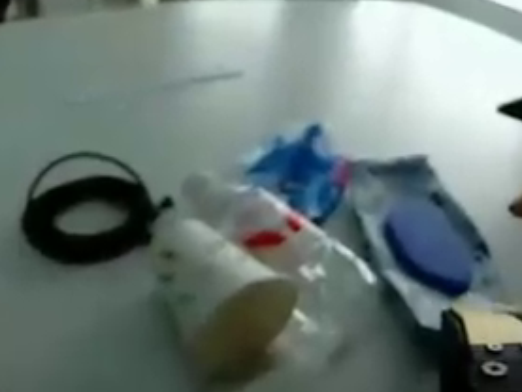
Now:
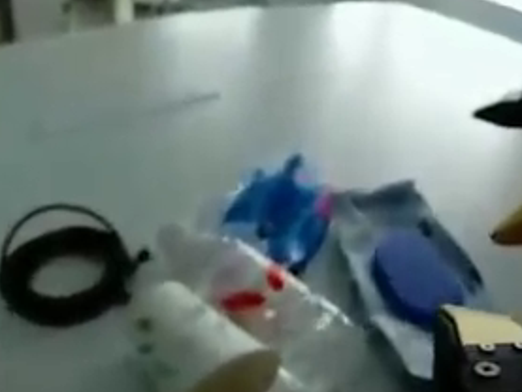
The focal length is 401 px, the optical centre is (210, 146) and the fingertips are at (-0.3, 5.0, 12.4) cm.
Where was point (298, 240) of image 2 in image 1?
[316, 200]
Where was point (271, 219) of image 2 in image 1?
[291, 179]
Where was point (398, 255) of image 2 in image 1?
[410, 221]
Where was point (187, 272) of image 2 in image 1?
[210, 214]
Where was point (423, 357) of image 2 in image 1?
[432, 313]
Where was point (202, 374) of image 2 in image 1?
[221, 298]
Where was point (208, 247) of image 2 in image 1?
[231, 195]
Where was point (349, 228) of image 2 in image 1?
[364, 193]
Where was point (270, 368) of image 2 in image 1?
[286, 305]
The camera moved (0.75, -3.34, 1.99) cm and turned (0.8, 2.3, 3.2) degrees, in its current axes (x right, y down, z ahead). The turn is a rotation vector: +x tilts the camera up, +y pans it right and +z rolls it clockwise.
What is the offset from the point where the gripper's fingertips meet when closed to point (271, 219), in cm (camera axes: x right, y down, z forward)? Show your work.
Same point in image 1: (291, 179)
Lens distortion: small
With the camera's turn undone = (291, 179) rotated by (-0.8, -2.3, -3.2) degrees = (276, 180)
Disparity in y = 180 - 219 = -39 px
Pixels from centre = 180 - 146 = 34 px
Depth = (focal length · move down - pixels from centre · move ahead) / disparity = (401 · (-3.34) - 34 · 1.99) / (-39) = (-1339.34 - 67.66) / (-39) = -1407 / (-39) = 36.1 cm
Right of the camera = (x - centre x) · depth / focal length = (271 - 210) · 36.1 / 401 = 5.5 cm
Down from the camera = (y - centre y) · depth / focal length = (219 - 146) · 36.1 / 401 = 6.6 cm
Offset = (right, down, depth) - fingertips = (5.5, 6.6, 36.1) - (-0.3, 5.0, 12.4) = (5.8, 1.6, 23.7) cm
If I closed now, would that point be between the fingertips? no
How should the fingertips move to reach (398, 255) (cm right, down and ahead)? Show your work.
Same point in image 1: (410, 221)
Lens distortion: too large to triangulate
Depth by eye ≈ 31.0 cm
Right of the camera ≈ 16.2 cm
Down from the camera ≈ 9.4 cm
Offset = (right, down, depth) - fingertips = (16.2, 9.4, 31.0) - (-0.3, 5.0, 12.4) = (16.5, 4.4, 18.6) cm
If I closed now, would that point be between the fingertips? no
